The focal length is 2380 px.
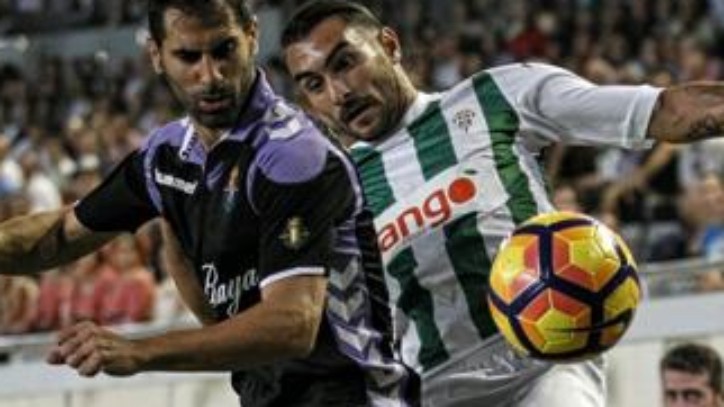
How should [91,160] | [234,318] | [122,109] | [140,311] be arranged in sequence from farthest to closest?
[122,109]
[91,160]
[140,311]
[234,318]

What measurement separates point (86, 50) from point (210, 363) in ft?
74.3

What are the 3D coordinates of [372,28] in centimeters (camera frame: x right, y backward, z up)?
(3, -680, 50)

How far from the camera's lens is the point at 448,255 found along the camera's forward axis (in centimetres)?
692

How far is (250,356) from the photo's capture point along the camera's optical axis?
553cm

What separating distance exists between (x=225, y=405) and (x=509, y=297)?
29.3ft

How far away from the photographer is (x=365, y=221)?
5974 mm

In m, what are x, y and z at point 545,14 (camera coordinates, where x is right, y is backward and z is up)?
(1.59, -20.70, 1.64)

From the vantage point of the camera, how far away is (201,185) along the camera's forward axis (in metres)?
5.94

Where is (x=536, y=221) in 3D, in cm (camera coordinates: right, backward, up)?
(48, -652, -5)

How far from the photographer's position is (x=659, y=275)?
40.8 feet

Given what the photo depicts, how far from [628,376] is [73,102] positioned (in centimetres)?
1340

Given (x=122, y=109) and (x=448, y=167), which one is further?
(x=122, y=109)

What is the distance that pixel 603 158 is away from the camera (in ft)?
51.7

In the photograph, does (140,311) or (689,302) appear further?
(140,311)

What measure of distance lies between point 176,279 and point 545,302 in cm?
98

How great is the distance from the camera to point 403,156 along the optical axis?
278 inches

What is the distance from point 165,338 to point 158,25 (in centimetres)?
81

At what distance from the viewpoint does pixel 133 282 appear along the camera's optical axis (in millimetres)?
16004

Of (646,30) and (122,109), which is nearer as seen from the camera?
(646,30)

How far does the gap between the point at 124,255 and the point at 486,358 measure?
9.47m

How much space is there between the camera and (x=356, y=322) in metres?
5.96

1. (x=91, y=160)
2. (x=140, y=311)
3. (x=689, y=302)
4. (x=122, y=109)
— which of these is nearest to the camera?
(x=689, y=302)
